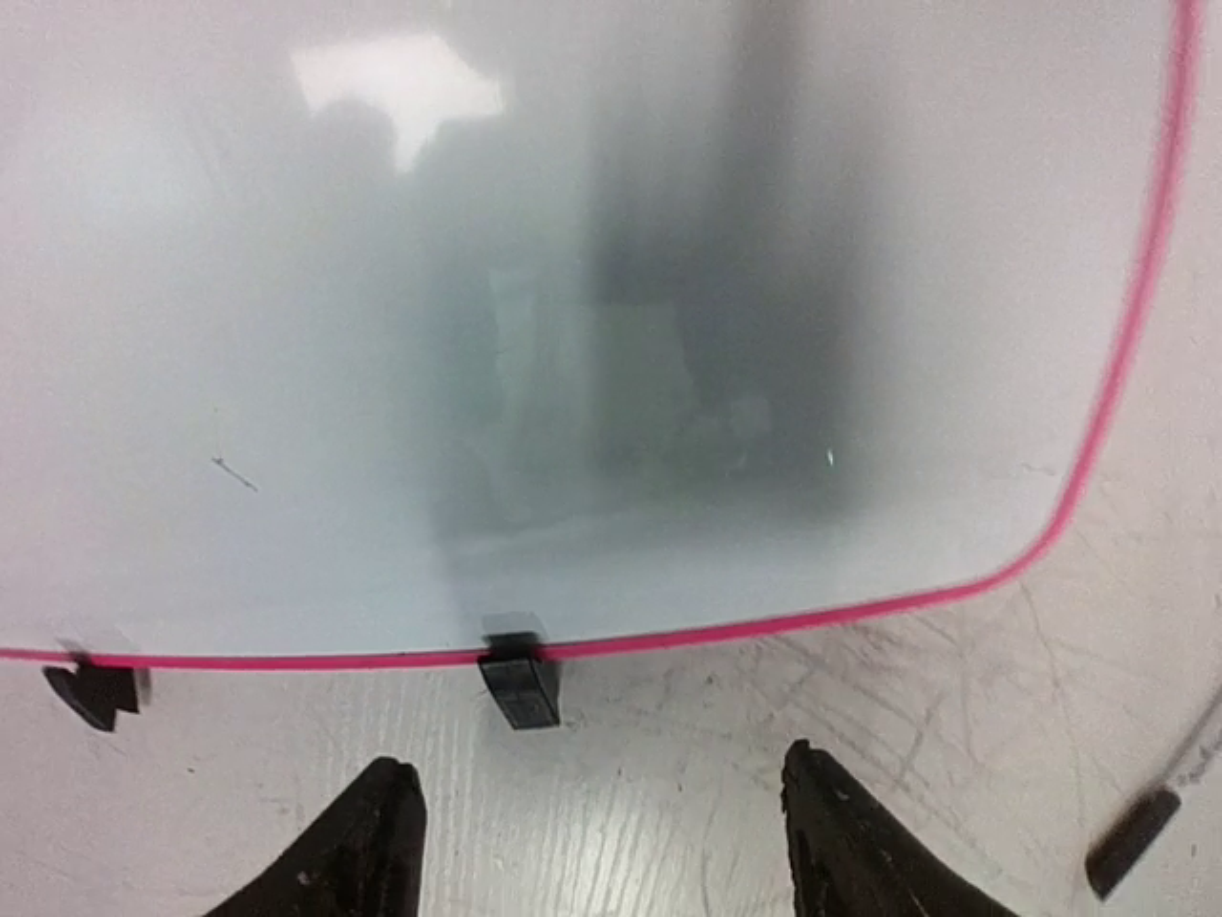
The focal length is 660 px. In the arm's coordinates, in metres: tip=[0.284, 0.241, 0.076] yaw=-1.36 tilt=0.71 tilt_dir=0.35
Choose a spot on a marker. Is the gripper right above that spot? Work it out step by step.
Marker: at (1110, 860)
Spot straight below the gripper: (641, 711)
Error right in the picture: about 0.158 m
Error up in the picture: about -0.068 m
Picture right, in the arm's axes = (cos(yaw), sin(yaw)) = (cos(-1.36), sin(-1.36)) = (0.209, -0.978)
Picture up, in the arm's axes = (-sin(yaw), cos(yaw)) = (0.978, 0.209)
Move = error right * picture right + error up * picture up = 0.158 * (0.209, -0.978) + (-0.068) * (0.978, 0.209) = (-0.033, -0.169) m
Target = tip + move = (0.284, 0.241) + (-0.033, -0.169) = (0.251, 0.072) m
Length of the move = sqrt((-0.033)^2 + (-0.169)^2) = 0.172 m
Lined up (within 0.02 m)? 0.172 >= 0.02, so no
